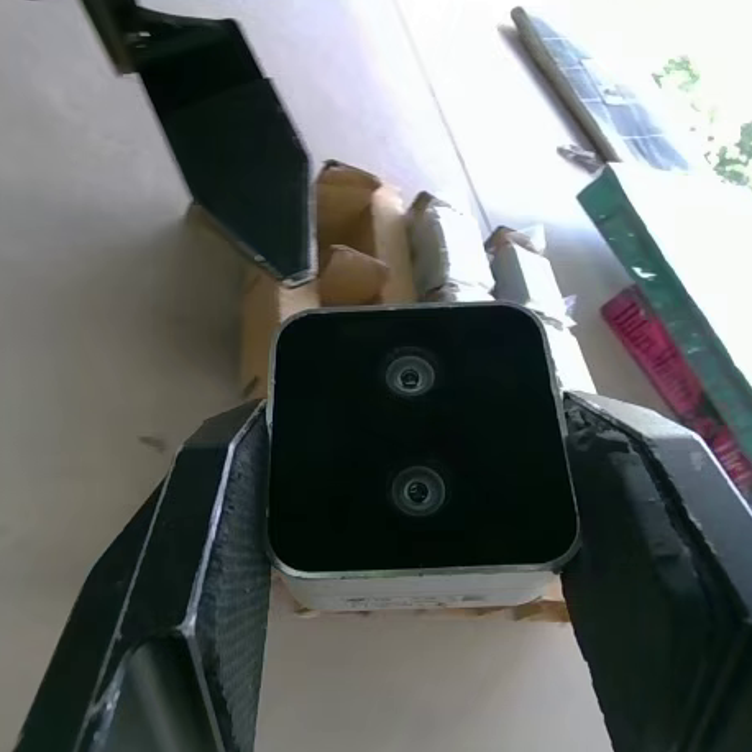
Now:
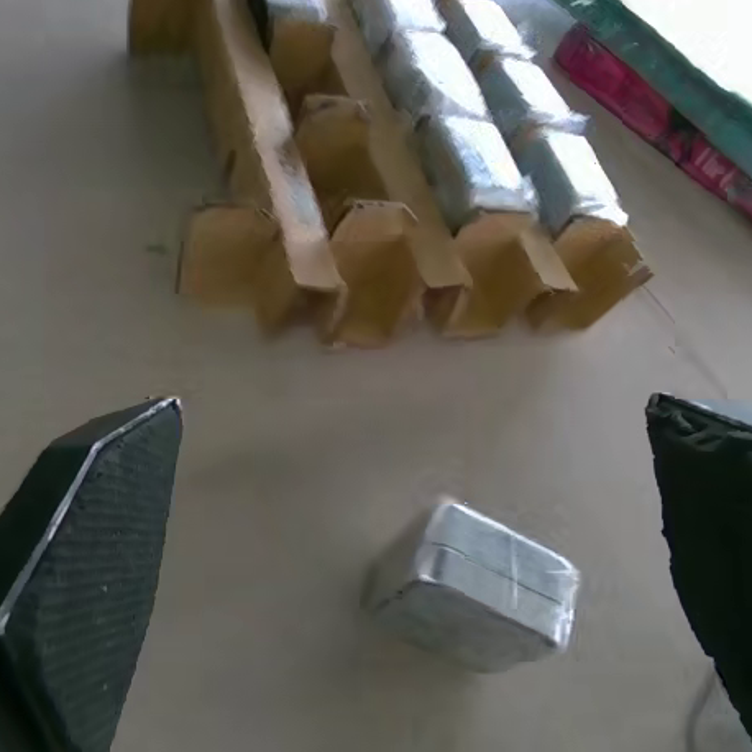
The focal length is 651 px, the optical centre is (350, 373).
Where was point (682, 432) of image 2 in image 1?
on the gripper
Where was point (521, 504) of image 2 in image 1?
out of view
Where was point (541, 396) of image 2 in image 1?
[502, 696]
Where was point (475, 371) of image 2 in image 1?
[441, 654]
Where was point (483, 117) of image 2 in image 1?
hidden
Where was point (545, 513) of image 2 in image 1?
out of view
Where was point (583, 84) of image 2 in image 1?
[624, 339]
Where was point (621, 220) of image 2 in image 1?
hidden
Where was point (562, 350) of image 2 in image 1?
[537, 643]
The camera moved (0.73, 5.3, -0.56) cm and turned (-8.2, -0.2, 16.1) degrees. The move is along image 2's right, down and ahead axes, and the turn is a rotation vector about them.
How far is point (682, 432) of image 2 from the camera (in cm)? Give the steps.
Match in image 1: it moves with the camera, so can't triangulate
Estimated depth ≈ 8.8 cm
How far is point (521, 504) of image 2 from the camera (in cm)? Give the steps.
Match in image 1: out of view, so can't triangulate
Estimated depth ≈ 21.6 cm
